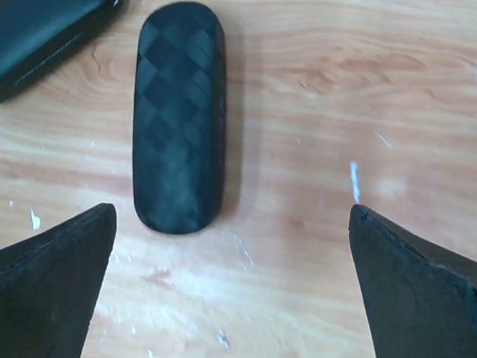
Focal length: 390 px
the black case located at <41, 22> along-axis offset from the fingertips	18.2 centimetres
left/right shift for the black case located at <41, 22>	left: 14.5 centimetres
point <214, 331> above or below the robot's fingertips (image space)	below
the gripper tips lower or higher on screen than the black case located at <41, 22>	lower
